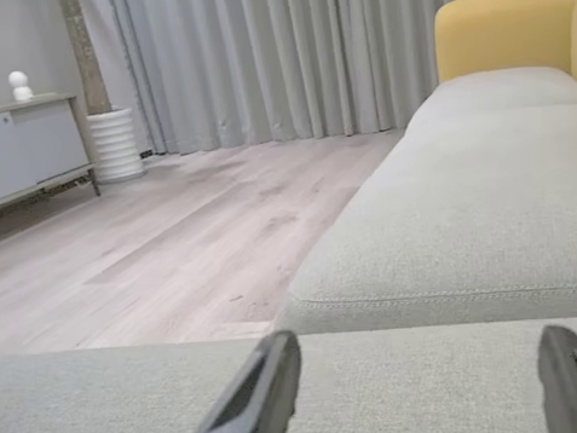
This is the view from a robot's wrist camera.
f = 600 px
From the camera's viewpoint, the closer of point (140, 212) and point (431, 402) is point (431, 402).
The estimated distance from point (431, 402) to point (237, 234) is 1.8 m.
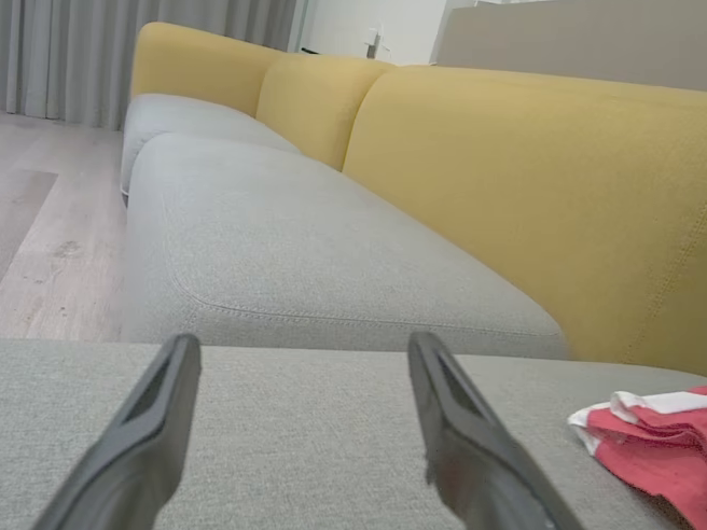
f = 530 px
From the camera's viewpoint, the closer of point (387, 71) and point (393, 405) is point (393, 405).
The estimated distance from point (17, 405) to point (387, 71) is 1.5 m.
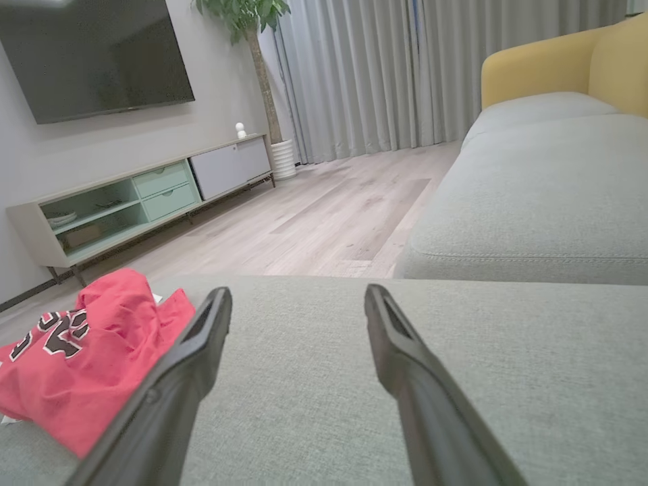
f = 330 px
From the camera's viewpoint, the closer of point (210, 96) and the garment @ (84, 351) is the garment @ (84, 351).
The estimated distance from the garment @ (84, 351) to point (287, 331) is 0.2 m.
